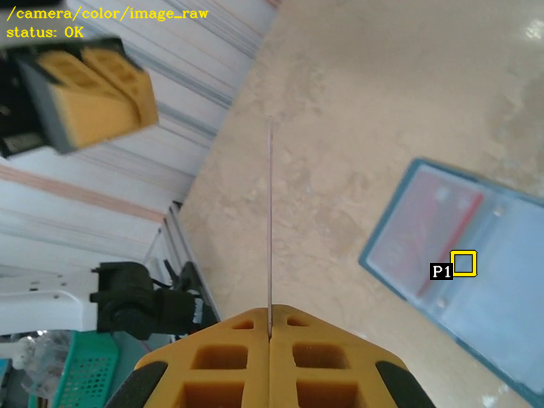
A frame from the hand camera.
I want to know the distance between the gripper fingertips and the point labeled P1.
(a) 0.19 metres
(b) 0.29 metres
(a) 0.19 metres
